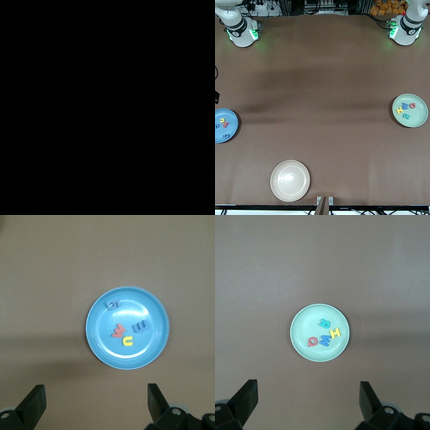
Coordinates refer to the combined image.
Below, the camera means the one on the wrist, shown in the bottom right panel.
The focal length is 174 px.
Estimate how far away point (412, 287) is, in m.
0.585
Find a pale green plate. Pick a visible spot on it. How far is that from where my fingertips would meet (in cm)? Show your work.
Where the fingertips would meet: at (308, 390), depth ≈ 16.4 cm
Pale green plate: at (305, 324), depth ≈ 60.3 cm
Ahead = object depth − fingertip depth = 60.3 − 16.4 = 43.9 cm
Right of the fingertips ≈ -4.0 cm
Down from the fingertips ≈ -6.0 cm
Distance = √(ahead² + right² + down²) = √(43.9² + (-4.0)² + (-6.0)²) = 44.5 cm
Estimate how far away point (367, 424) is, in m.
0.086
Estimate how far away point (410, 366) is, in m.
0.628
